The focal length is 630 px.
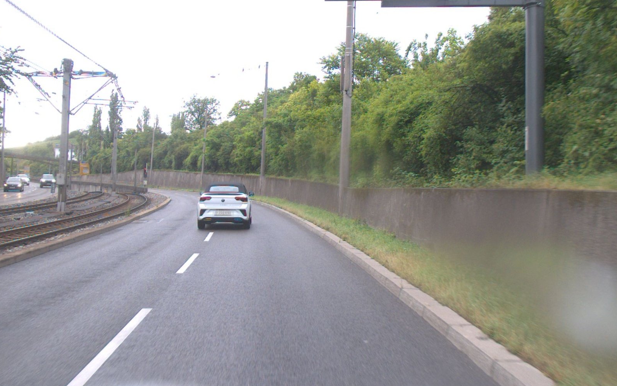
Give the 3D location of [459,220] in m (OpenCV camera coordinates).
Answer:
(2.68, 0.46, 11.18)

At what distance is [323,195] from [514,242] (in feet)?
68.3

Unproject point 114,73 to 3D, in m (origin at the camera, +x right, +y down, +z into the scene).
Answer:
(-9.72, -5.71, 31.05)

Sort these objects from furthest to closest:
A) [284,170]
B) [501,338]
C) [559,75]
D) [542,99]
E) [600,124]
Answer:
[284,170] → [559,75] → [542,99] → [600,124] → [501,338]

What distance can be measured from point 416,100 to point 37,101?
799 inches

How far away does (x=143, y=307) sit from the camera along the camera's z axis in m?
7.50

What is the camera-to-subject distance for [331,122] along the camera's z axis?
38.8 metres

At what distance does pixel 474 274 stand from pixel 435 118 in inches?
302

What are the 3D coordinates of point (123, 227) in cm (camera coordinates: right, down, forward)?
(-619, 111, 2085)

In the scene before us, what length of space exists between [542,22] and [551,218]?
5.85 metres

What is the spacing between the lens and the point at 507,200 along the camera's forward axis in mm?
9138

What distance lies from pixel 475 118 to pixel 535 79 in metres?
1.62

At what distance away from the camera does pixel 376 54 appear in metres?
38.4

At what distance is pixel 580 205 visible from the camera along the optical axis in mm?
7067

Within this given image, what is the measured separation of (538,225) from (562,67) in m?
7.44

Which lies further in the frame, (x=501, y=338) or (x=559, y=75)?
(x=559, y=75)

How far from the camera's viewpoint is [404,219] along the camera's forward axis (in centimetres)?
1516

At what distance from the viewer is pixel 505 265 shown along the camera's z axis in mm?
8939

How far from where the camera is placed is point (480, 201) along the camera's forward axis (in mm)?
10275

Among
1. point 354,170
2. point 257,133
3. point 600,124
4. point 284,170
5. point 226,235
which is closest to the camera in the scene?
point 600,124

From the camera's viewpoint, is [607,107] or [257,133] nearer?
[607,107]

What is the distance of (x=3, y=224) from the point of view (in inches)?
864

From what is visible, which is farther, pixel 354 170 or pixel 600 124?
pixel 354 170
